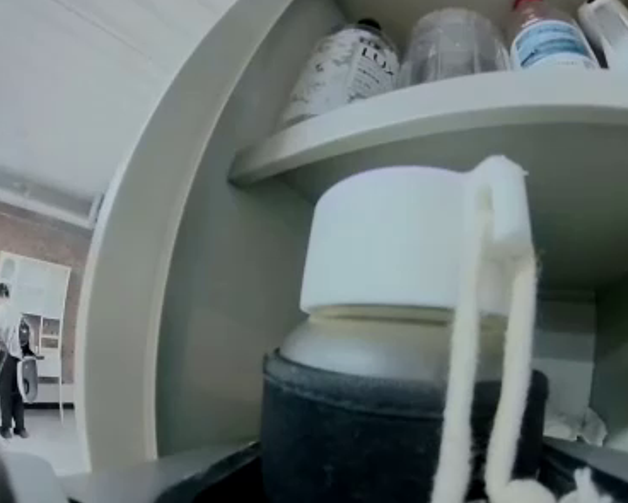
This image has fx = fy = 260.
<question>Distance of the cup near <403, 394> from the lens, in m?</question>
<answer>It's about 0.059m away.</answer>
<question>Which is farther out, point <389, 271> or point <197, 375>?</question>
<answer>Point <197, 375> is deeper.</answer>
<question>How far is point <536, 459> from me, looking through this camera, in m?</question>
<answer>Maybe 0.050m.</answer>
